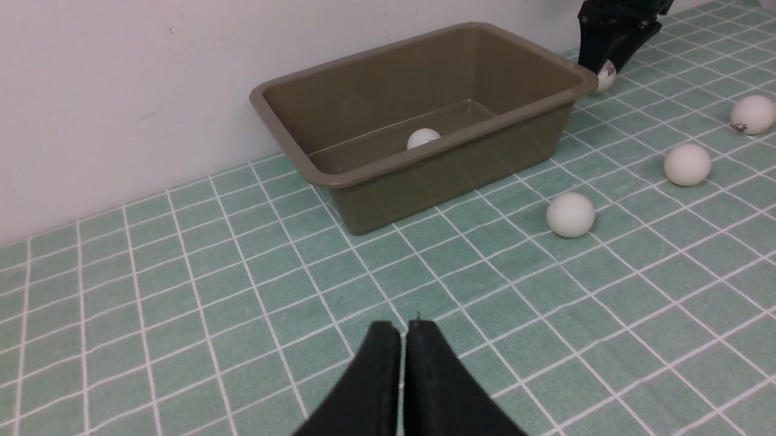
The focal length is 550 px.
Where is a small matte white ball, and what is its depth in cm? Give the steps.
Position in the image: (753, 114)
Opposite edges: (753, 95), (753, 134)
Apparent size = 134 − 95 = 39 px
Physical size ≈ 4.1 cm
Distance = focal length × physical size ÷ apparent size = 550 × 4.1 ÷ 39 = 57.8 cm
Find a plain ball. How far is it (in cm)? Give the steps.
Position in the image: (570, 209)
Opposite edges: (546, 215), (594, 215)
Apparent size = 594 − 546 = 48 px
Physical size ≈ 4.0 cm
Distance = focal length × physical size ÷ apparent size = 550 × 4.0 ÷ 48 = 45.8 cm
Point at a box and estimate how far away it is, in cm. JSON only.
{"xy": [464, 80], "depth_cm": 69.8}
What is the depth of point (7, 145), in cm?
53.8
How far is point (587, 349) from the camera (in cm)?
40.6
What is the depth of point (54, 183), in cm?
57.9
